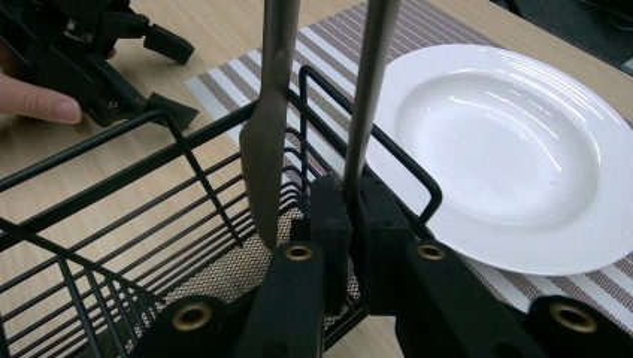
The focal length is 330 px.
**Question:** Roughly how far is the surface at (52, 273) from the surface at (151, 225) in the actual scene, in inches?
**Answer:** 2.5 inches.

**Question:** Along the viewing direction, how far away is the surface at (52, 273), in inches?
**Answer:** 8.3 inches.

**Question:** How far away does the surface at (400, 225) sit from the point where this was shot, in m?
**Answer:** 0.075 meters.

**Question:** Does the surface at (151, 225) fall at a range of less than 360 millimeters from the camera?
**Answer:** Yes.

